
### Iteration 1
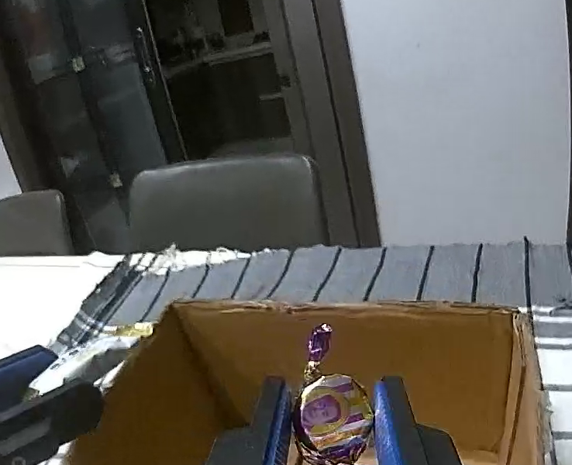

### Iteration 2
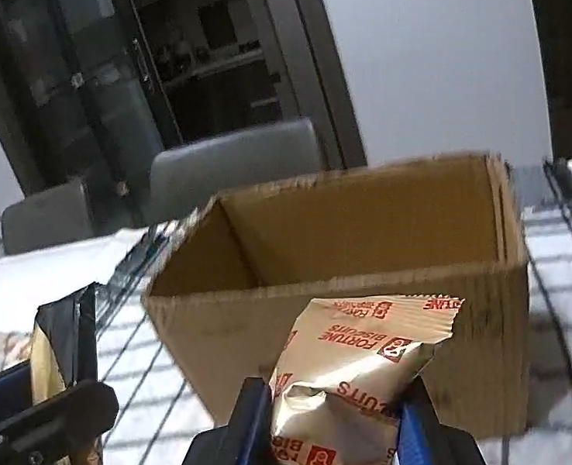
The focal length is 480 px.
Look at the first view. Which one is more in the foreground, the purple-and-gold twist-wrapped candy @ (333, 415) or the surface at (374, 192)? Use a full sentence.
Comparing the purple-and-gold twist-wrapped candy @ (333, 415) and the surface at (374, 192), the smaller distance from the camera belongs to the purple-and-gold twist-wrapped candy @ (333, 415).
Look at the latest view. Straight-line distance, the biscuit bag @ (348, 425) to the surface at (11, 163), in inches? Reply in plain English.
Straight-line distance, the biscuit bag @ (348, 425) to the surface at (11, 163): 89.2 inches.
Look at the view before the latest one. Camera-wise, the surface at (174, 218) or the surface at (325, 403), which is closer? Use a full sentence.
From the camera's viewpoint, the closer of the surface at (174, 218) and the surface at (325, 403) is the surface at (325, 403).
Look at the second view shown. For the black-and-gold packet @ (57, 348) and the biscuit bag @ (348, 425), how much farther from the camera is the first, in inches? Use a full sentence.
The depth gap between the biscuit bag @ (348, 425) and the farther black-and-gold packet @ (57, 348) is 2.2 inches.
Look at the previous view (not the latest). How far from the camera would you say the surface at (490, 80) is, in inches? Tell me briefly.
The surface at (490, 80) sits 44.9 inches from the camera.
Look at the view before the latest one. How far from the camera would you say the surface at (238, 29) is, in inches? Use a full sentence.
The surface at (238, 29) has a depth from the camera of 139.0 inches.
